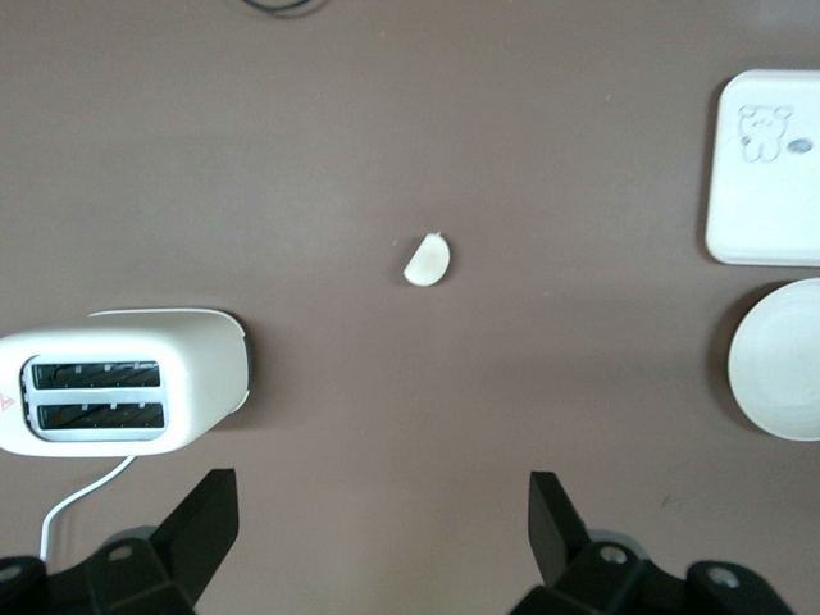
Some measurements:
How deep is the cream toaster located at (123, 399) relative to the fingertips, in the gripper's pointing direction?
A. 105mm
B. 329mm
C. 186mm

B

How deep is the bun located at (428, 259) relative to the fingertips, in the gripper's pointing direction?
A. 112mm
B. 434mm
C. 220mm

B

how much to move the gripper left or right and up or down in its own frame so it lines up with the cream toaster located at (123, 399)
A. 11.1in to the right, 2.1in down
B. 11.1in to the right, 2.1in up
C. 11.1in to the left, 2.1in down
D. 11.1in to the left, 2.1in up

C

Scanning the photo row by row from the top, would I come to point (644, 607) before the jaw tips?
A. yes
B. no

B

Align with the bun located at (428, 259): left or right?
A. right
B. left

A

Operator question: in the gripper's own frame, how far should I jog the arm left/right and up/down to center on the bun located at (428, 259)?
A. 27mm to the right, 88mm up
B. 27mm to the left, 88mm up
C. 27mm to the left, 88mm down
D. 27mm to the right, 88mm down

A

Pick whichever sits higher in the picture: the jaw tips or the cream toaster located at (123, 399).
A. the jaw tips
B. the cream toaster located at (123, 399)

B

